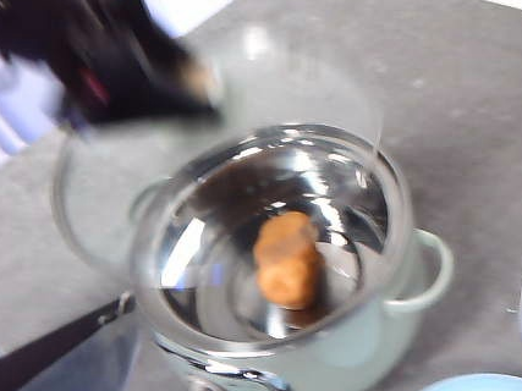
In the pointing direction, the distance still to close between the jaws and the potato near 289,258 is 30.6cm.
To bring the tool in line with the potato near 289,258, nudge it left.
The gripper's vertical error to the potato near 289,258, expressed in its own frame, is 14.1cm down.
